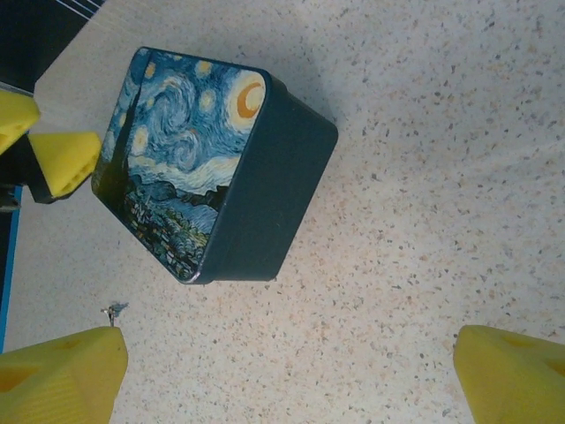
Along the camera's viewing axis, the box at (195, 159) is 20.9 centimetres out.
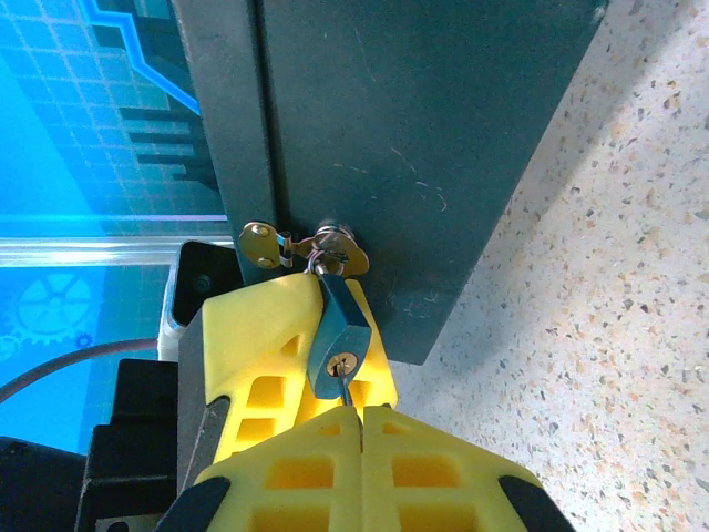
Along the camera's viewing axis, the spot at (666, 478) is 11.4 centimetres out.
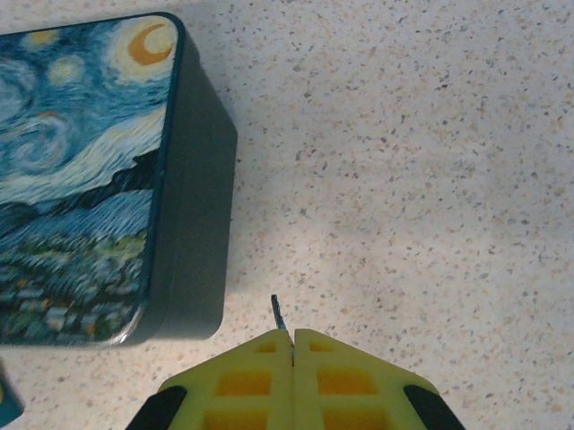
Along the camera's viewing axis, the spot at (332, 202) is 19.4 centimetres out.
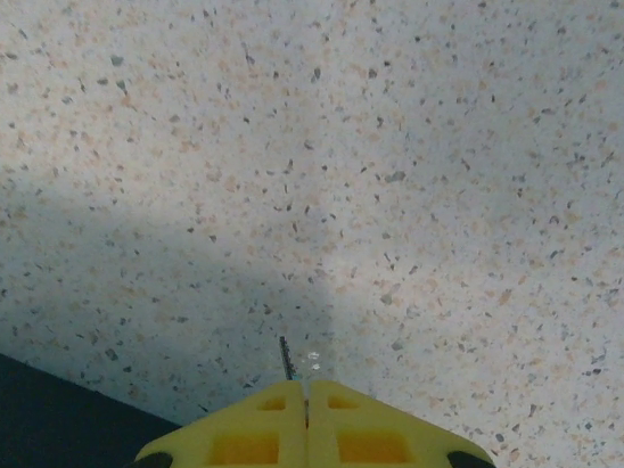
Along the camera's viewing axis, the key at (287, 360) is 15.8 centimetres out.
